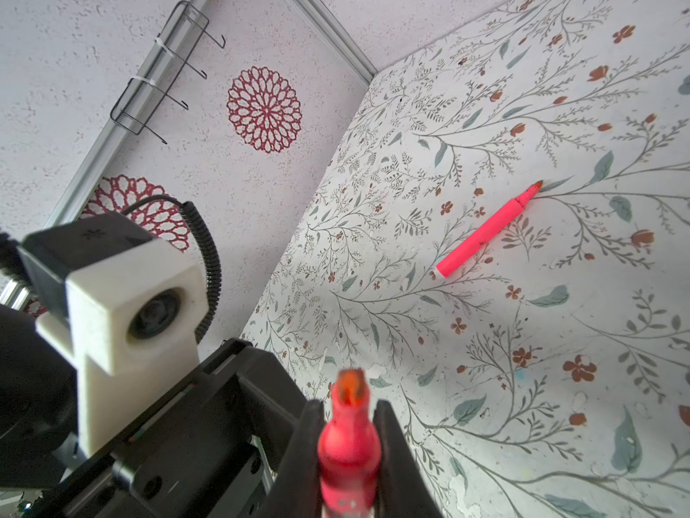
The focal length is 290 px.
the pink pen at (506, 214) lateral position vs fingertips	Right by 0.15 m.
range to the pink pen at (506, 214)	0.27 m.
